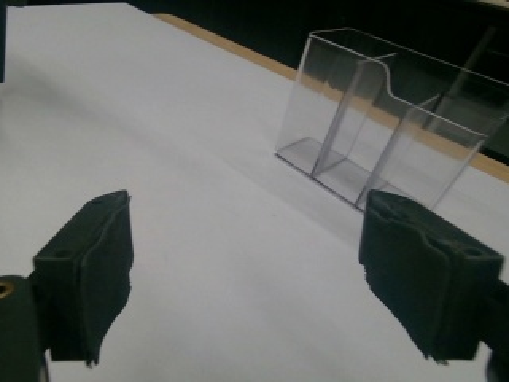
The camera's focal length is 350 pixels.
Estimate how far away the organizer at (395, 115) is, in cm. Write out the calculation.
Real span ≈ 12.4 cm
Opposite edges: (291, 95), (469, 159)
Span in pixels = √((469 - 291)² + (159 - 95)²) = 189 px
Depth = focal length × real span / span in pixels = 350 × 12.4 / 189 = 23.0 cm
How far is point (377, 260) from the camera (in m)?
0.09
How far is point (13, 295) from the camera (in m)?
0.06
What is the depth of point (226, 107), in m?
0.36
